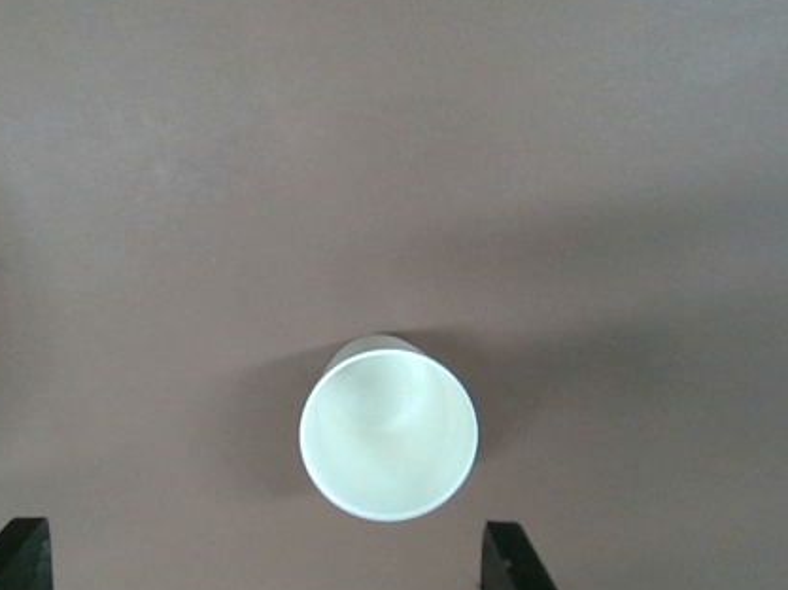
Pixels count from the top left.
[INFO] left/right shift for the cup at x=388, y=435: right: 5.1 centimeters
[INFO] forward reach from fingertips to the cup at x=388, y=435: 23.0 centimeters
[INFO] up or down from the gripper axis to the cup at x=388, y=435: down
